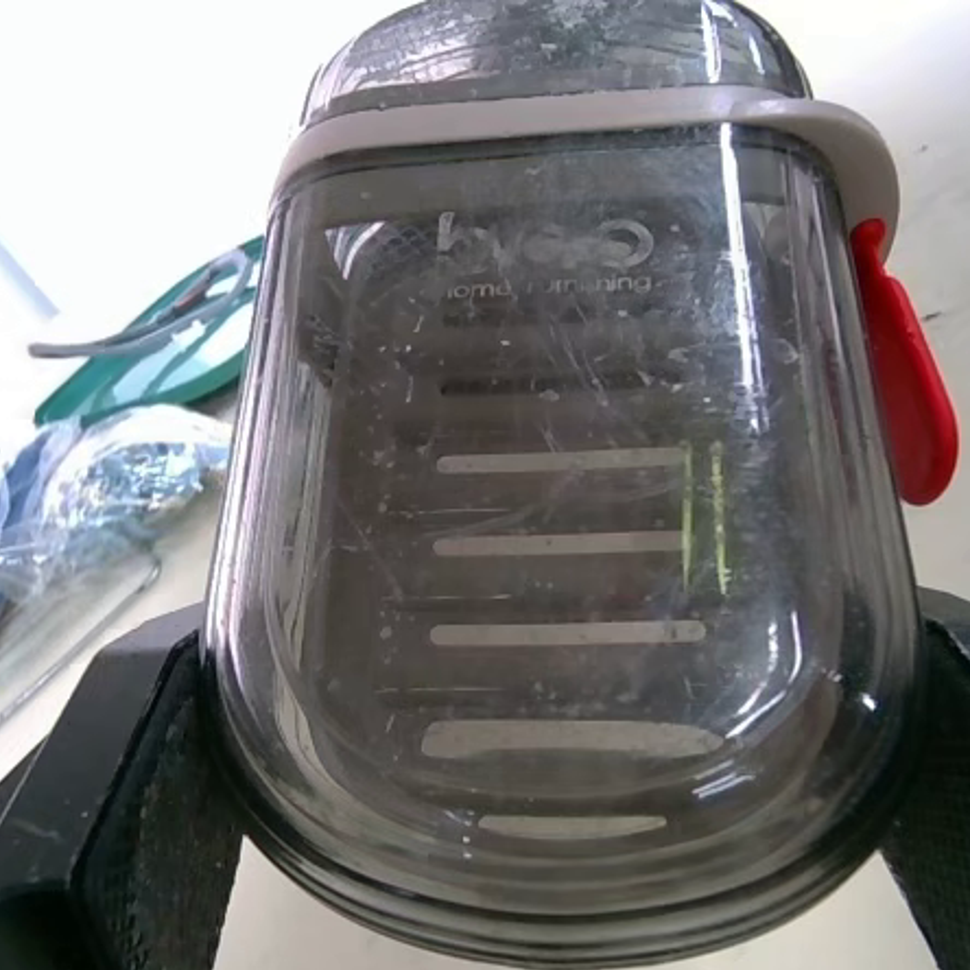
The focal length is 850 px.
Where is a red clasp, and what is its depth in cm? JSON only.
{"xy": [903, 372], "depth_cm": 9.1}
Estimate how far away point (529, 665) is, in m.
0.074
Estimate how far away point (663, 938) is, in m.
0.067
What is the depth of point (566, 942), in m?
0.068
